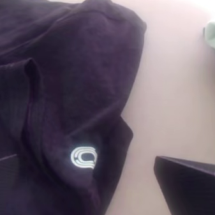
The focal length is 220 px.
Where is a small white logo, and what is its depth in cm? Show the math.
Position in the image: (85, 157)
Edges: (70, 157), (97, 157)
Span in pixels = 97 − 70 = 27 px
True span ≈ 2.2 cm
Distance from the camera = focal length × true span ÷ span in pixels = 220 × 2.2 ÷ 27 = 17.9 cm
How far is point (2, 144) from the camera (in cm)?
20.8
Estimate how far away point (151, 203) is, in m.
0.191
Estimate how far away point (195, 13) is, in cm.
31.3
